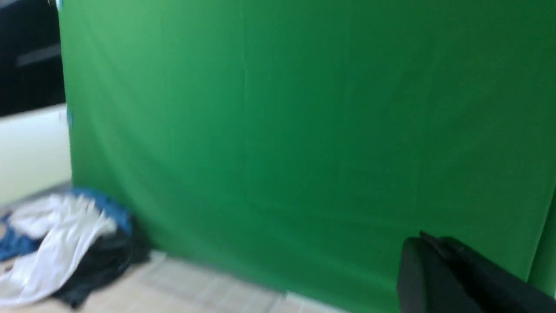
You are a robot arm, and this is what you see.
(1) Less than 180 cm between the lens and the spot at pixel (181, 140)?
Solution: yep
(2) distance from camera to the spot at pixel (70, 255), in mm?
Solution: about 807 mm
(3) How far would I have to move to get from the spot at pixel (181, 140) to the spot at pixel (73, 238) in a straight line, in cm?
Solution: about 30.5 cm
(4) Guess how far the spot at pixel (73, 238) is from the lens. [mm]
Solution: about 832 mm
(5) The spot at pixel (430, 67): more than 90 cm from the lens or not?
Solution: nope
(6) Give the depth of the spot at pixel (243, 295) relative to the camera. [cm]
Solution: about 81.1 cm
